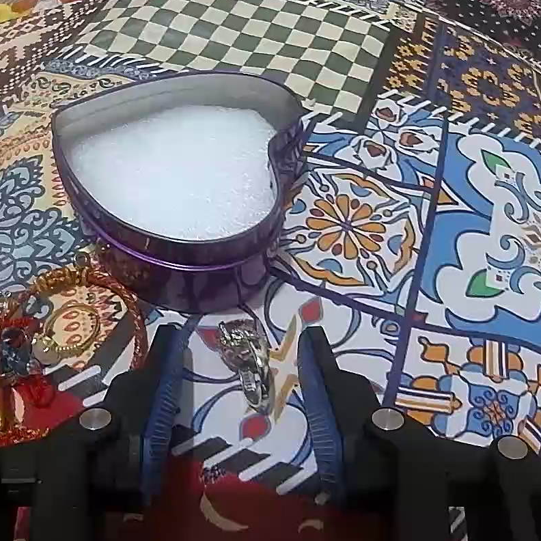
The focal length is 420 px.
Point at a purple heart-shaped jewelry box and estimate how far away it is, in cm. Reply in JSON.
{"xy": [185, 275], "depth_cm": 12.5}
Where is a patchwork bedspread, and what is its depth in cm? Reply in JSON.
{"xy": [470, 248], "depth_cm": 15.7}
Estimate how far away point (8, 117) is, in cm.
22.8
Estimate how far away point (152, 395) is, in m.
0.09
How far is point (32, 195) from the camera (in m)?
0.17
